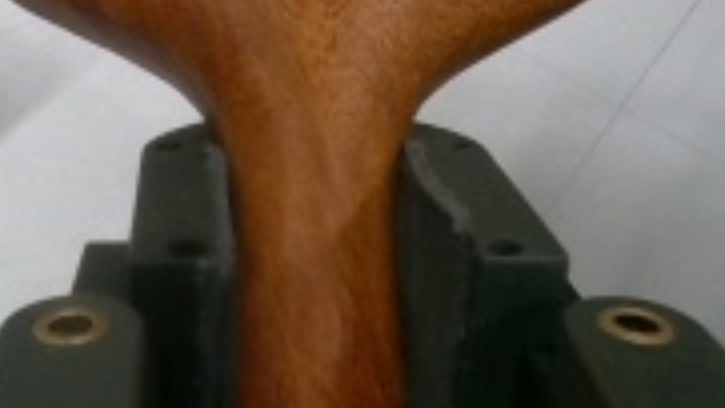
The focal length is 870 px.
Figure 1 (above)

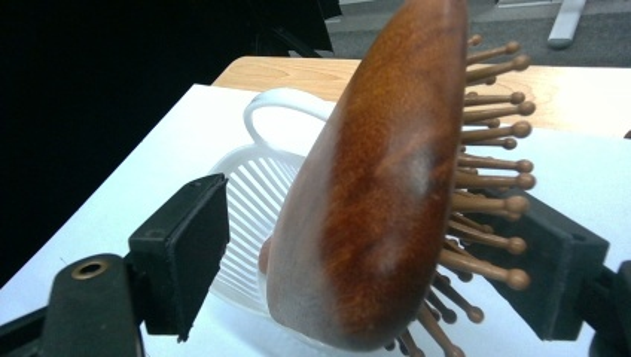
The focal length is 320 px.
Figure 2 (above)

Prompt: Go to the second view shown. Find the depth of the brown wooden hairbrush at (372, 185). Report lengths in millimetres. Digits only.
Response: 52

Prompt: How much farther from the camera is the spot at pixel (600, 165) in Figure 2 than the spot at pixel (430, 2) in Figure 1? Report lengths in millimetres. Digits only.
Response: 127

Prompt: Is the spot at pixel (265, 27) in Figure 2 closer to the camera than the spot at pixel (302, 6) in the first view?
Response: no

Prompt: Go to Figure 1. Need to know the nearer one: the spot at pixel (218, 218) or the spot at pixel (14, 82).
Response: spot at pixel (218, 218)

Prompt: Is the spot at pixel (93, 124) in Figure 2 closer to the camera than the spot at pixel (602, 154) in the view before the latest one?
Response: no

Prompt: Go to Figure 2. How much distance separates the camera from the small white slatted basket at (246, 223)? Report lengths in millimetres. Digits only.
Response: 249

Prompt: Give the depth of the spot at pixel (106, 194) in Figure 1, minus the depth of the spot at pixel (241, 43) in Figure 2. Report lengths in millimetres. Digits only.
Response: -1051

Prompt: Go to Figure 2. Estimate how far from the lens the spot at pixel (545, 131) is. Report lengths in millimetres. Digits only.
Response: 257

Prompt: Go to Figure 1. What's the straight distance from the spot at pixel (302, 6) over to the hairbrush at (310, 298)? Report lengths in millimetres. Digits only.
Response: 31

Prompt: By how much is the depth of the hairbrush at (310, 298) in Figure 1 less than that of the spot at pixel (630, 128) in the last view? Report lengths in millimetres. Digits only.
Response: 160

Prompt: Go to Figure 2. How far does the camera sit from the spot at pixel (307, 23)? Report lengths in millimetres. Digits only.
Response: 1306

